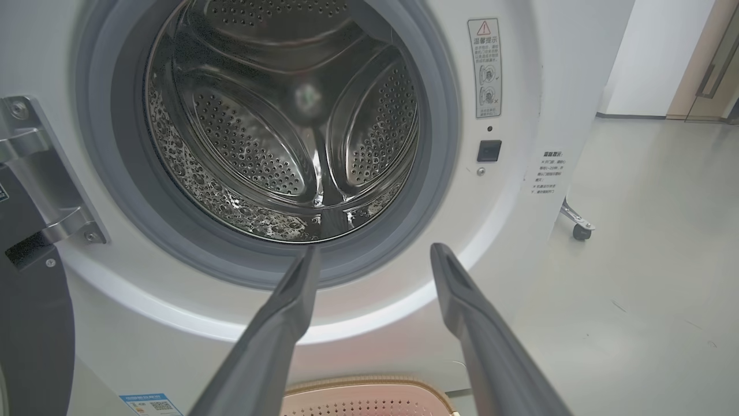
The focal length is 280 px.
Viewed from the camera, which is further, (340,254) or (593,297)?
(593,297)

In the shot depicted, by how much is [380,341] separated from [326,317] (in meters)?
0.088

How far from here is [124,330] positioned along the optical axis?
32.5 cm

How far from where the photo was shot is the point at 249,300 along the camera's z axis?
0.339m

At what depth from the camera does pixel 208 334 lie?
1.098 ft

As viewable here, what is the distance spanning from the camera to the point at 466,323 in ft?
0.245

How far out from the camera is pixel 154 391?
376 millimetres

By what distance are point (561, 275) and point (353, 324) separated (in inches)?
32.45

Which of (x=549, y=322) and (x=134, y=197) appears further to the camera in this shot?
(x=549, y=322)

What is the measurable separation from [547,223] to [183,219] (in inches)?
15.85

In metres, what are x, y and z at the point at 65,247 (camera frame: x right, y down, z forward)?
(-0.298, 0.026, 0.259)

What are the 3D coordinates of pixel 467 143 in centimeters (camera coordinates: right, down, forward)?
(9.4, -7.5, 27.2)

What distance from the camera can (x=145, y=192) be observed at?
0.262 m

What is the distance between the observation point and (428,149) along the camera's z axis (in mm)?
273

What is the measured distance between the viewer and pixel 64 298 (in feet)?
0.758

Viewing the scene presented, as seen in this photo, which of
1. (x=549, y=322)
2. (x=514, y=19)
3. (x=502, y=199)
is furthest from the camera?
(x=549, y=322)

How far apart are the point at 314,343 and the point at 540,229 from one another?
31.9 cm

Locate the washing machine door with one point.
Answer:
[29, 347]
